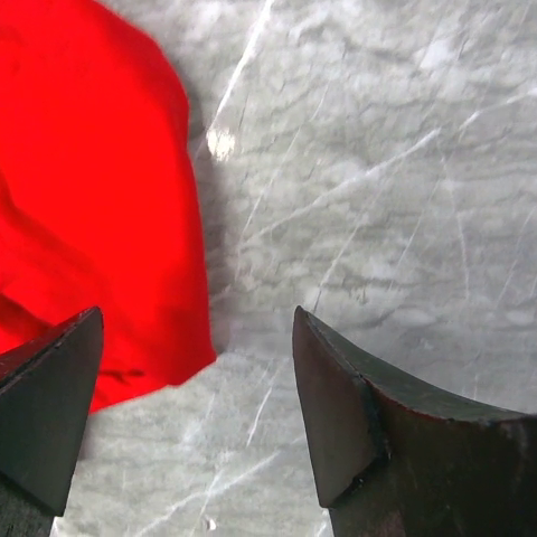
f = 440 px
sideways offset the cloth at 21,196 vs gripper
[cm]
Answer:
left 7.8 cm
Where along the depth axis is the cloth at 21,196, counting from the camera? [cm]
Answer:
19.2 cm
